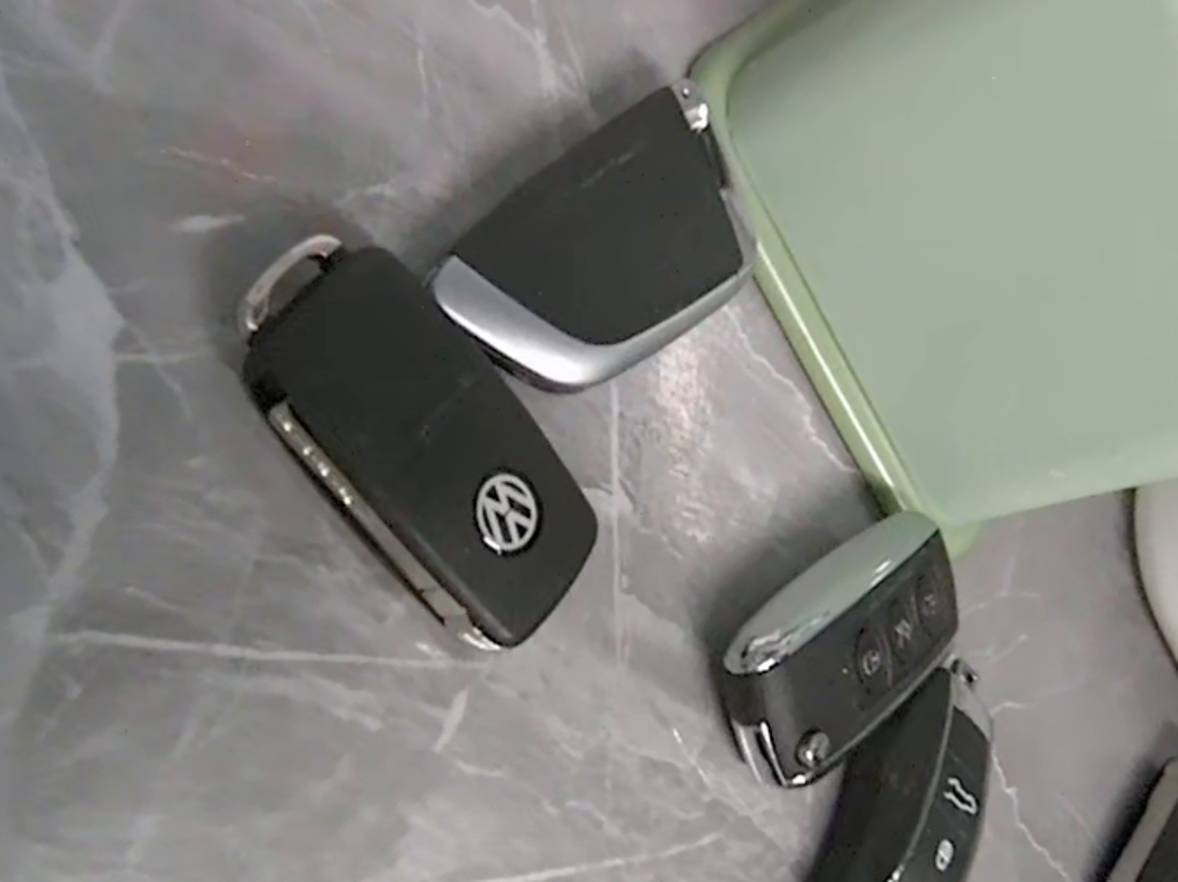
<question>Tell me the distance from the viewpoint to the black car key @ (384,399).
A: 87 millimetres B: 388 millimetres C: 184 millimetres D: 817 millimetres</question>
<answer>C</answer>
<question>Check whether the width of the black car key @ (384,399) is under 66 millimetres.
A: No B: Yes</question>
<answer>B</answer>
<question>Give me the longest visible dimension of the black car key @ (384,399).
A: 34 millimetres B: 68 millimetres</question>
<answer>B</answer>
